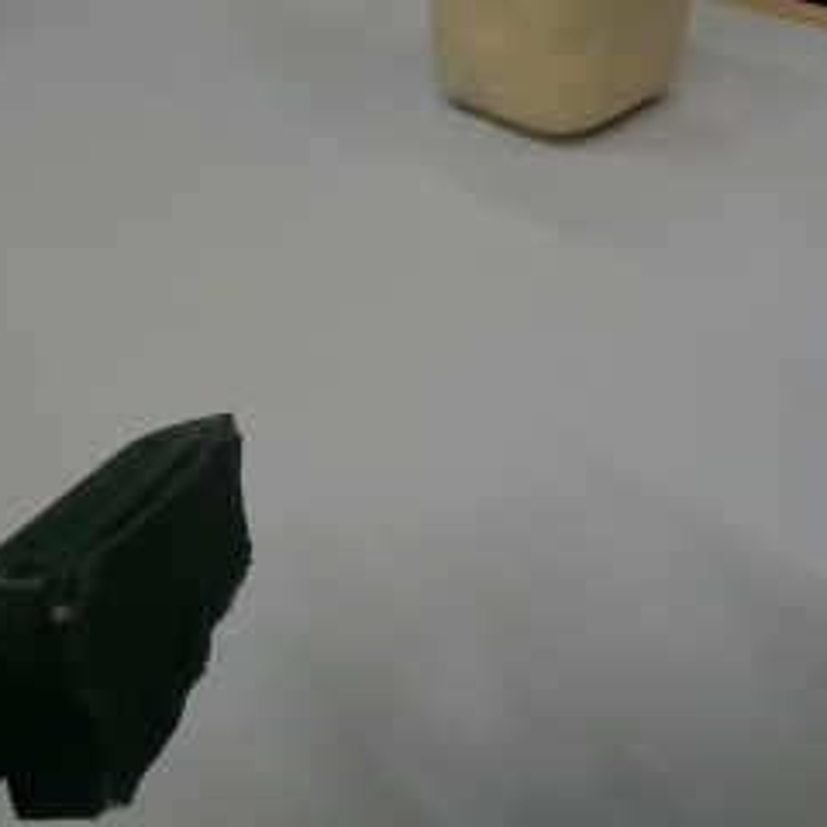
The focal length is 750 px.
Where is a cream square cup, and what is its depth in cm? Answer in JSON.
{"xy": [553, 63], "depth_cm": 26.4}
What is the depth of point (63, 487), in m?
0.178
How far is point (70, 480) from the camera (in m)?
0.179
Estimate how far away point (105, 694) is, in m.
0.060
